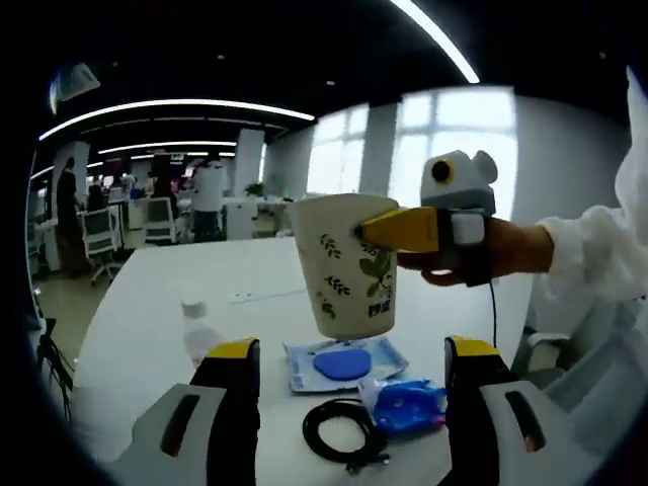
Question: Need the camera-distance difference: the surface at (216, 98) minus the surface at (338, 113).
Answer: -3.5 feet.

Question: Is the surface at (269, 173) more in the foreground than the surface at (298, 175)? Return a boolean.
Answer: False

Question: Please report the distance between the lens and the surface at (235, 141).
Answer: 15.8 feet.

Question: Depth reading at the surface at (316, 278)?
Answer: 0.4 feet.

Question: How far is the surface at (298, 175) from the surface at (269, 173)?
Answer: 5.1 feet.

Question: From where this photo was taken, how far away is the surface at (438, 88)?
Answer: 7.1 feet.

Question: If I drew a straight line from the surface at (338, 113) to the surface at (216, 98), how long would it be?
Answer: 8.0 feet.

